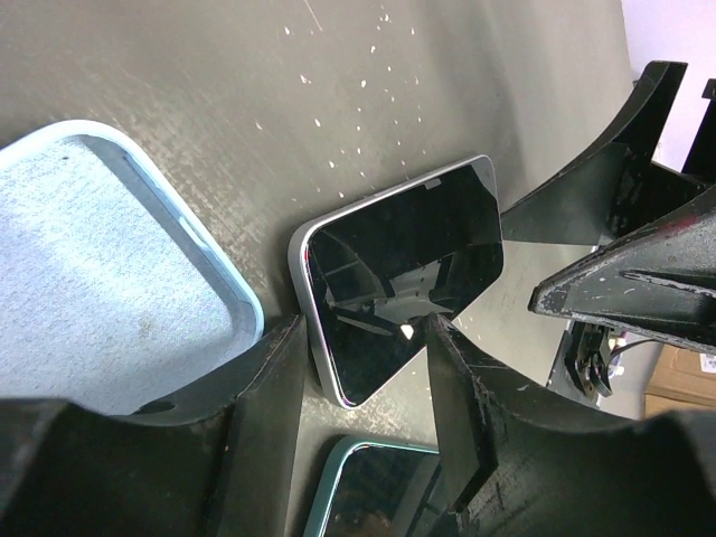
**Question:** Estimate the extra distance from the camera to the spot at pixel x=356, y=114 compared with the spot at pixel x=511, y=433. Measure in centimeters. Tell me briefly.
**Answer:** Close to 10.8 cm.

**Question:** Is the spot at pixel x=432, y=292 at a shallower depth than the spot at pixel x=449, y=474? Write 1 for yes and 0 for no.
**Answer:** 0

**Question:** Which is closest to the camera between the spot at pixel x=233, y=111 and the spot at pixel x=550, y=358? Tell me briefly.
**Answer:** The spot at pixel x=233, y=111, by the look of it.

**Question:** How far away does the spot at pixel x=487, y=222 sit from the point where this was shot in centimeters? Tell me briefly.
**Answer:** 23.3 cm, roughly.

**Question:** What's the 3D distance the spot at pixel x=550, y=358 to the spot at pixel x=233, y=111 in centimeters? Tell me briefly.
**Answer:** ~30.4 cm

